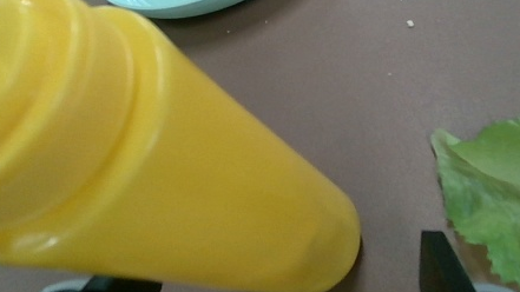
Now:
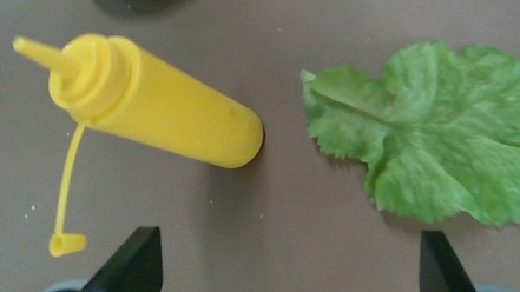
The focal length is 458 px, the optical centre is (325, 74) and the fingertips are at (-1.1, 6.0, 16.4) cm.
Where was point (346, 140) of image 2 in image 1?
out of view
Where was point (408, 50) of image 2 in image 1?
out of view
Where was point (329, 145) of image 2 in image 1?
[508, 264]
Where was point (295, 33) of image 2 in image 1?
[415, 80]
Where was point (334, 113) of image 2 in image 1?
[501, 206]
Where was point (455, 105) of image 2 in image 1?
out of view
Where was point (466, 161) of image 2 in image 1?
out of view
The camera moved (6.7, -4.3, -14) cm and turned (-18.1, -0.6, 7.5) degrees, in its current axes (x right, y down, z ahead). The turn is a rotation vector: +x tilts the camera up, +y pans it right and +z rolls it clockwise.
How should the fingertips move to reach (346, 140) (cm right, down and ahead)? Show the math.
Same point in image 1: out of view, so can't triangulate
Depth: about 30.5 cm
Right of the camera = (x - centre x) * depth / focal length = (346 - 325) * 30.5 / 458 = 1.4 cm
Down from the camera = (y - centre y) * depth / focal length = (140 - 74) * 30.5 / 458 = 4.4 cm
From the fingertips = (right, down, depth) - fingertips = (1.4, 4.4, 30.5) - (-1.1, 6.0, 16.4) = (2.5, -1.6, 14.1) cm
Is that point where the fingertips would close? no
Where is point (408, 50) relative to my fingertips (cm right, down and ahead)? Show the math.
Same point in image 1: out of view, so can't triangulate
Depth: about 28.8 cm
Right of the camera = (x - centre x) * depth / focal length = (408 - 325) * 28.8 / 458 = 5.2 cm
Down from the camera = (y - centre y) * depth / focal length = (50 - 74) * 28.8 / 458 = -1.5 cm
From the fingertips = (right, down, depth) - fingertips = (5.2, -1.5, 28.8) - (-1.1, 6.0, 16.4) = (6.3, -7.5, 12.4) cm
Is that point where the fingertips would close? no
